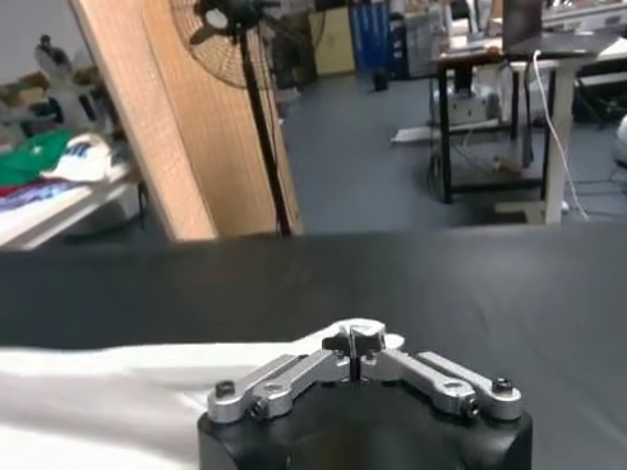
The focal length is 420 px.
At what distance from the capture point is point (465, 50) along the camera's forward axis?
1.887 m

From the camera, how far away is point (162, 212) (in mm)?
1104

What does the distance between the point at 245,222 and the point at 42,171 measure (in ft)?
4.028

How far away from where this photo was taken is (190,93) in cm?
183.5

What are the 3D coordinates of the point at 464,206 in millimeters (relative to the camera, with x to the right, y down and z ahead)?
(800, -152, 2204)

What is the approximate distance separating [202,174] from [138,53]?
83.6 cm

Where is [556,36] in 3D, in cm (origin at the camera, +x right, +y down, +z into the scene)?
(80.6, -65.9, 136.6)

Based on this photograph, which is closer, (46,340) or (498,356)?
(498,356)

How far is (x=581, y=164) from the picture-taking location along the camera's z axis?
240.5 centimetres

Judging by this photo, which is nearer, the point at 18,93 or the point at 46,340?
the point at 46,340

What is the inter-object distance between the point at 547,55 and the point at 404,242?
1035 mm

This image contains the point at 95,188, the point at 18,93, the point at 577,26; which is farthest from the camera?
the point at 18,93

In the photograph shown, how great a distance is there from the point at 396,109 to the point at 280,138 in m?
2.759

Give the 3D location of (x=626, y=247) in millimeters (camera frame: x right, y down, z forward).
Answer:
(289, 11, 375)

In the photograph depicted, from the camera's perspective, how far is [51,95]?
2.524 meters

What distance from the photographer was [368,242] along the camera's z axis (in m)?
0.476

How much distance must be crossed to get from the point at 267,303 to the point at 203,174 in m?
1.695

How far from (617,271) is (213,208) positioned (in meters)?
1.892

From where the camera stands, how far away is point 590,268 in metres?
0.359

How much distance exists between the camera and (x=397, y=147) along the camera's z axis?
3.285m

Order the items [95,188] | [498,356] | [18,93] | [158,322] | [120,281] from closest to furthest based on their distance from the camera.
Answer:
[498,356]
[158,322]
[120,281]
[95,188]
[18,93]

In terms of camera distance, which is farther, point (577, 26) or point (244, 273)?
point (577, 26)

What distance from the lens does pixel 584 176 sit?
7.410ft
